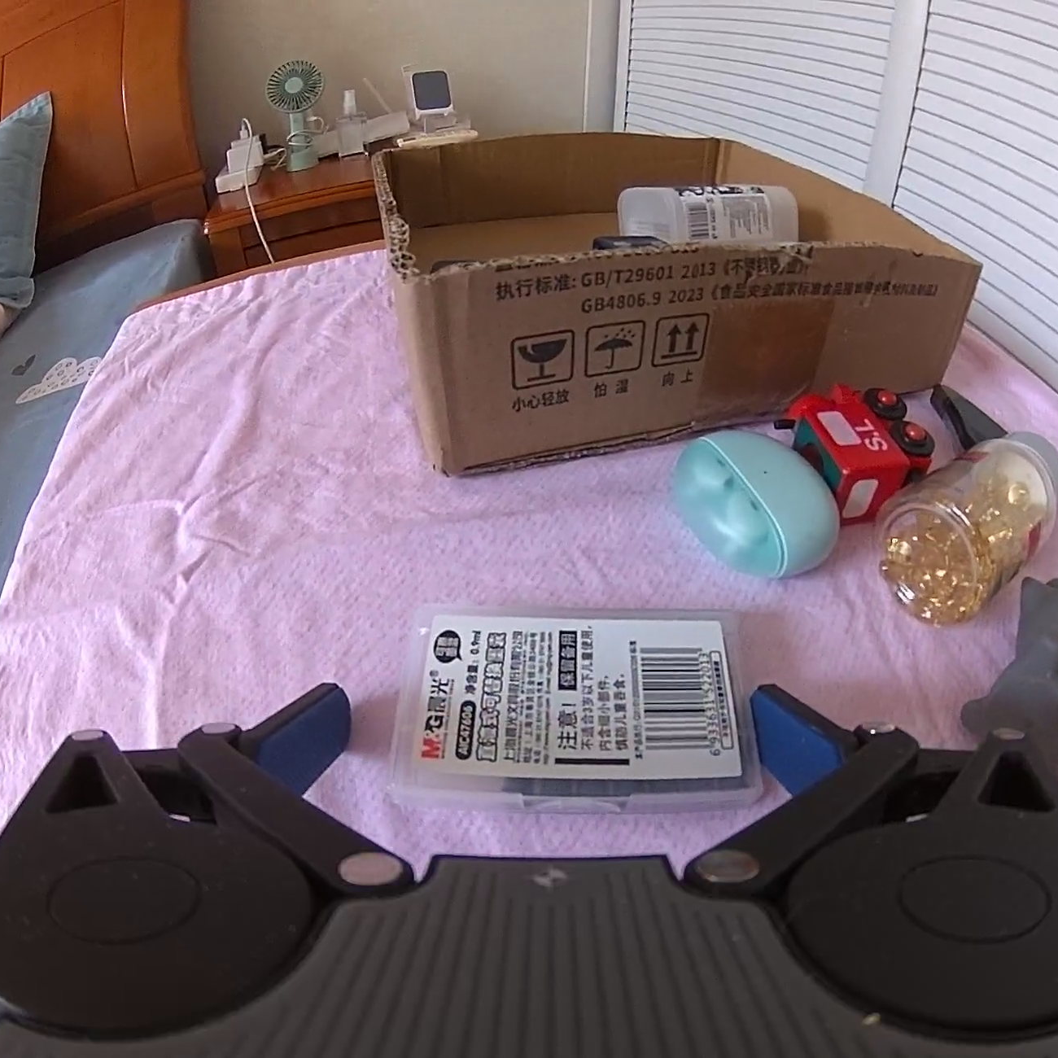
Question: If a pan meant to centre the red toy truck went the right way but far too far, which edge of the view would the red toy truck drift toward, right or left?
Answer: Left.

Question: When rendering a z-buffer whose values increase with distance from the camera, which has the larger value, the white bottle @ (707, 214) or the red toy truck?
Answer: The white bottle.

